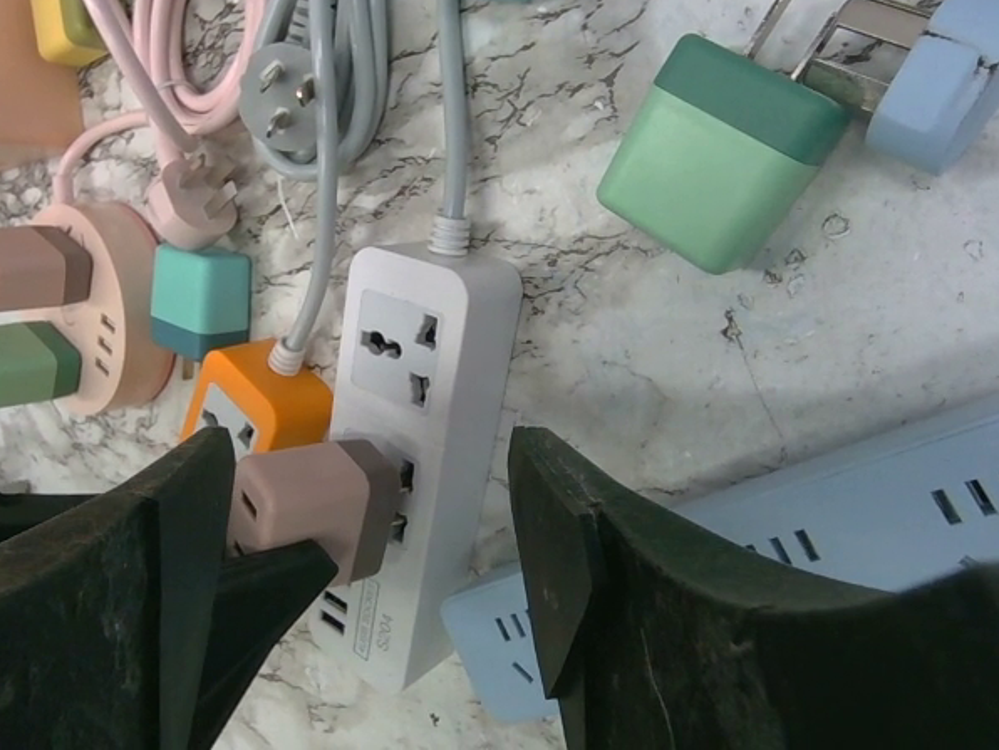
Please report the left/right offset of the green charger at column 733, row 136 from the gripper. Right by 0.083m
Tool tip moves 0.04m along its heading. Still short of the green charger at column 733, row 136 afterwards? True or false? True
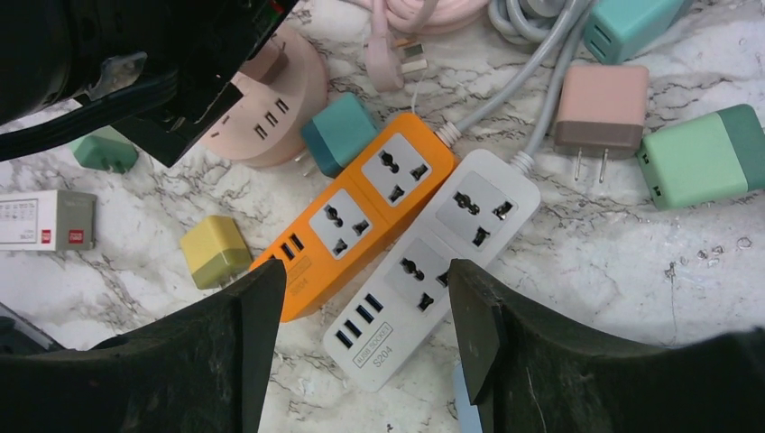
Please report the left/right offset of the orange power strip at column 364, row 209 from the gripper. Left by 0.005m
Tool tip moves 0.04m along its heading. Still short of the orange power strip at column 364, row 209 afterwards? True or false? True
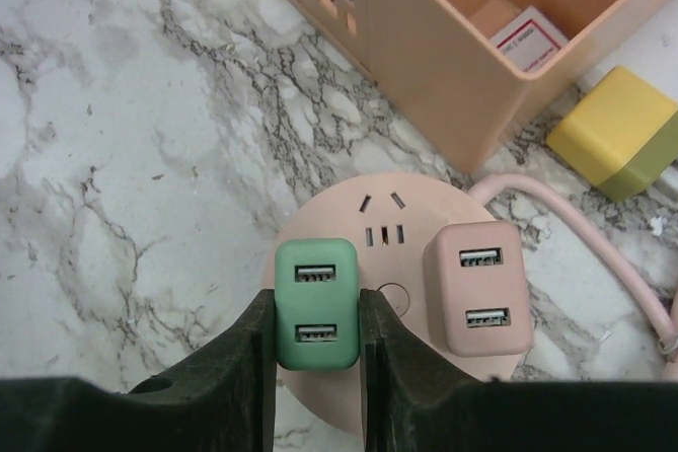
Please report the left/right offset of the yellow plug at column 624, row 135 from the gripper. Right by 0.125m
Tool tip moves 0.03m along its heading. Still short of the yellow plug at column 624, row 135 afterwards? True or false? True
